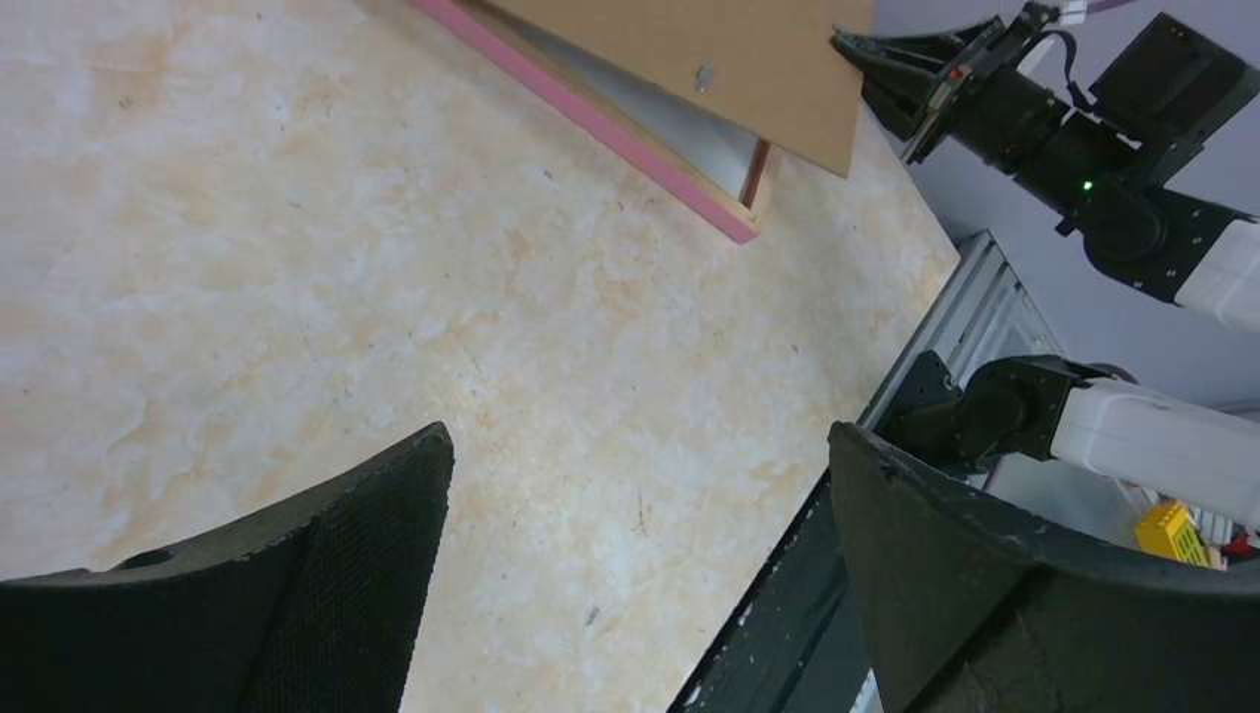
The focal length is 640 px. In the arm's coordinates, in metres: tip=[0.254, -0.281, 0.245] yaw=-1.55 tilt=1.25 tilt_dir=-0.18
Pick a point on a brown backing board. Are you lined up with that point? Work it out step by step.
Brown backing board: at (785, 85)
Going straight down, the gripper lands at: (416, 512)
Offset right in the picture ≈ 0.189 m
Offset up in the picture ≈ 0.282 m
Picture right, in the arm's axes = (cos(yaw), sin(yaw)) = (cos(-1.55), sin(-1.55)) = (0.021, -1.000)
Picture up, in the arm's axes = (-sin(yaw), cos(yaw)) = (1.000, 0.021)
Move = offset right × picture right + offset up × picture up = 0.189 × (0.021, -1.000) + 0.282 × (1.000, 0.021) = (0.286, -0.183) m
New position = tip + move = (0.254, -0.281) + (0.286, -0.183) = (0.540, -0.464) m
Length of the move = √(0.286² + (-0.183)²) = 0.340 m
Lined up (within 0.02 m)? 0.340 ≥ 0.02, so no
